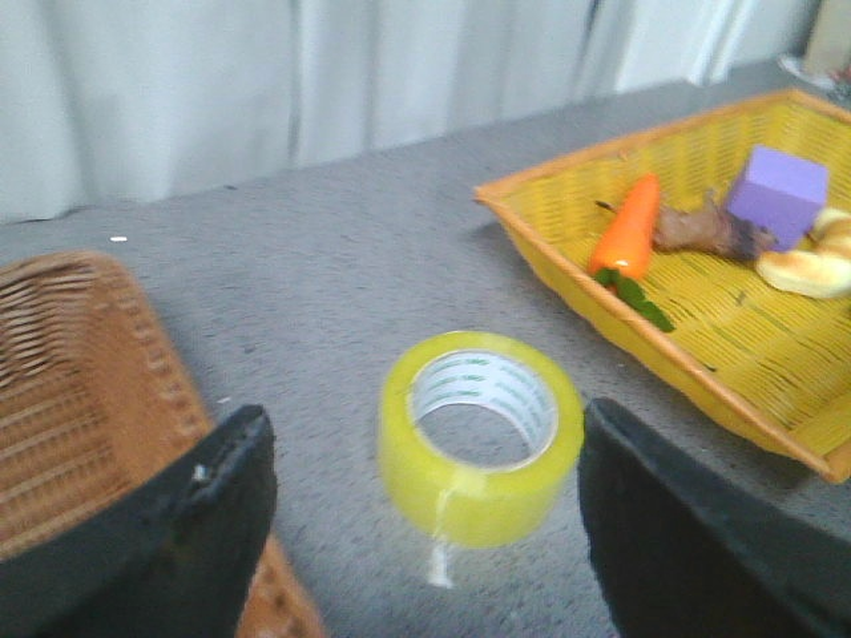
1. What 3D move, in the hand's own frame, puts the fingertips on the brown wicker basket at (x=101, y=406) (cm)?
The hand-frame displacement from the fingertips to the brown wicker basket at (x=101, y=406) is 17.3 centimeters to the left, 11.2 centimeters down and 22.1 centimeters forward.
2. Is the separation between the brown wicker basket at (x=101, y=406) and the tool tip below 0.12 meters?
No
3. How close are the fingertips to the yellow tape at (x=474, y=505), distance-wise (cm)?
The fingertips are 21.9 centimeters from the yellow tape at (x=474, y=505).
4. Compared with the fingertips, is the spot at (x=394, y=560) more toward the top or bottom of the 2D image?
The spot at (x=394, y=560) is closer to the bottom edge than the fingertips.
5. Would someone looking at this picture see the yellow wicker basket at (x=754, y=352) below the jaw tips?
No.
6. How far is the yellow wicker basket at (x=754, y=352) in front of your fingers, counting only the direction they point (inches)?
Close to 12.5 inches.
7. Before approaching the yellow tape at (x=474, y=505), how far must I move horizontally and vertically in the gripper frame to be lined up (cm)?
The alignment correction needed for the yellow tape at (x=474, y=505) in gripper coordinates is 2.6 centimeters to the right and 13.9 centimeters down.
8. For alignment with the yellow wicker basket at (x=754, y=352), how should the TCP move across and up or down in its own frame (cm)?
In the end effector's frame, pointing the fingers straight at the yellow wicker basket at (x=754, y=352) calls for a shift of 23.5 centimeters to the right and 13.0 centimeters down.
